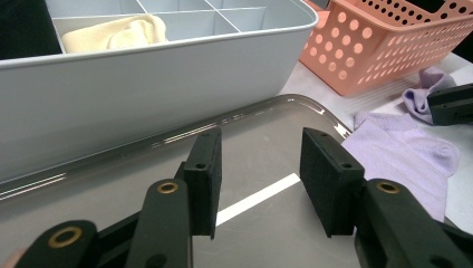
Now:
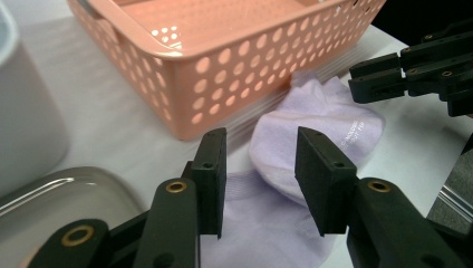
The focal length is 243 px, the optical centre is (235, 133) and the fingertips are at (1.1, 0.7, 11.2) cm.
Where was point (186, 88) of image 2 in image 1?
[372, 56]
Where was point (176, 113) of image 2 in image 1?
[352, 74]
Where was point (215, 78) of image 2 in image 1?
[387, 53]
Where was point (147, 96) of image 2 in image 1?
[322, 65]
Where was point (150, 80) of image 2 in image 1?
[339, 51]
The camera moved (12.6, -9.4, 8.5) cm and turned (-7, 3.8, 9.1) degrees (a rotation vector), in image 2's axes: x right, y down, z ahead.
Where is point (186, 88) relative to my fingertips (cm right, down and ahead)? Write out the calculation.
Match in image 1: (372, 56)
Lens distortion: small
Without the rotation = (372, 56) rotated by (7, -3.8, -9.1) degrees = (342, 5)
Shift in x = 342 - 186 = 156 px
Pixels from centre = 342 - 235 = 107 px
Depth = (focal length * move right - pixels from centre * move ahead) / shift = (243 * 12.6 - 107 * 8.5) / 156 = (3061.8 - 909.5) / 156 = 2152.3 / 156 = 13.8 cm
Right of the camera = (x - centre x) * depth / focal length = (186 - 235) * 13.8 / 243 = -2.8 cm
Down from the camera = (y - centre y) * depth / focal length = (88 - 133) * 13.8 / 243 = -2.6 cm
From the fingertips = (right, down, depth) - fingertips = (-2.8, -2.6, 13.8) - (1.1, 0.7, 11.2) = (-3.9, -3.3, 2.6) cm
Between the fingers? no
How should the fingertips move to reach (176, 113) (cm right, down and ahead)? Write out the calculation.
Match in image 1: (352, 74)
Lens distortion: small
Without the rotation = (352, 74) rotated by (7, -3.8, -9.1) degrees = (324, 27)
Shift in x = 324 - 176 = 148 px
Pixels from centre = 324 - 235 = 89 px
Depth = (focal length * move right - pixels from centre * move ahead) / shift = (243 * 12.6 - 89 * 8.5) / 148 = (3061.8 - 756.5) / 148 = 2305.3 / 148 = 15.6 cm
Right of the camera = (x - centre x) * depth / focal length = (176 - 235) * 15.6 / 243 = -3.8 cm
Down from the camera = (y - centre y) * depth / focal length = (113 - 133) * 15.6 / 243 = -1.3 cm
From the fingertips = (right, down, depth) - fingertips = (-3.8, -1.3, 15.6) - (1.1, 0.7, 11.2) = (-4.9, -2.0, 4.4) cm
Between the fingers? no
